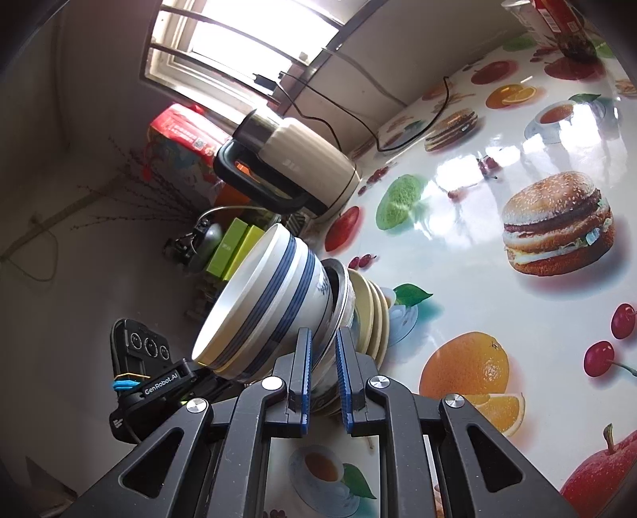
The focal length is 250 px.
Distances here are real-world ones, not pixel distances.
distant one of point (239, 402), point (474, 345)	point (474, 345)
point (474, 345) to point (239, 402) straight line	14.1 centimeters
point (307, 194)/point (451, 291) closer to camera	point (451, 291)
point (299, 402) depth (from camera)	7.4 centimeters
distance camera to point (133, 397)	13.9 centimeters
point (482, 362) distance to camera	11.9 centimeters
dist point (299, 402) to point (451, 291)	14.5 centimeters
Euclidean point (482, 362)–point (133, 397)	26.0 centimeters
